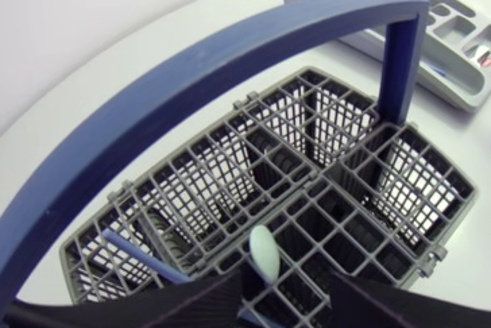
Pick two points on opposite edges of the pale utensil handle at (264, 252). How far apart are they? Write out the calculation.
Physical size ≈ 2.7 cm
Opposite edges: (260, 226), (269, 284)
Size in pixels = sqrt((269 - 260)^2 + (284 - 226)^2) = 59 px
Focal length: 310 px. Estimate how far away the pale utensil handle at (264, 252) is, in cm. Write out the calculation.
Depth = focal length * physical size / size in pixels = 310 * 2.7 / 59 = 14.2 cm
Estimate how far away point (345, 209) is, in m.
0.162
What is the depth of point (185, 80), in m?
0.063
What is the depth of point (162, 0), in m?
0.495
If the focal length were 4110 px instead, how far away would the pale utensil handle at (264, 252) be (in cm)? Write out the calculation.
Depth = focal length * physical size / size in pixels = 4110 * 2.7 / 59 = 188.1 cm
